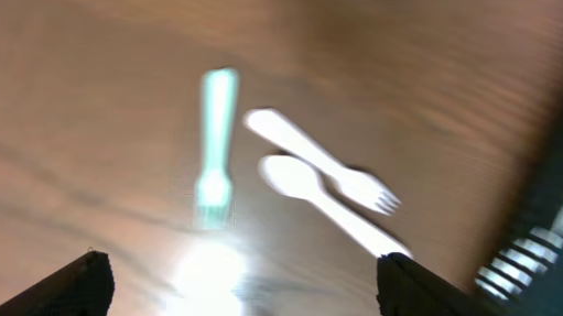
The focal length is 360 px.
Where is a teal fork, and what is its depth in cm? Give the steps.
Location: (220, 79)
Edges: (212, 229), (220, 70)
Size in the image = sqrt((220 - 212)^2 + (229 - 70)^2) = 159 px
Physical size ≈ 16.3 cm
Depth = focal length * physical size / size in the image = 360 * 16.3 / 159 = 36.9 cm
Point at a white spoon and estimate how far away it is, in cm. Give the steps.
Location: (289, 175)
Edges: (263, 158), (411, 256)
Size in the image = sqrt((411 - 263)^2 + (256 - 158)^2) = 178 px
Physical size ≈ 17.2 cm
Depth = focal length * physical size / size in the image = 360 * 17.2 / 178 = 34.8 cm
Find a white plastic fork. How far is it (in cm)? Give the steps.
Location: (360, 186)
Edges: (248, 111), (394, 210)
Size in the image = sqrt((394 - 248)^2 + (210 - 111)^2) = 176 px
Physical size ≈ 17.3 cm
Depth = focal length * physical size / size in the image = 360 * 17.3 / 176 = 35.4 cm
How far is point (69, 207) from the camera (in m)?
0.39
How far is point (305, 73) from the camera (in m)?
0.36
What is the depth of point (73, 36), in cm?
38.9
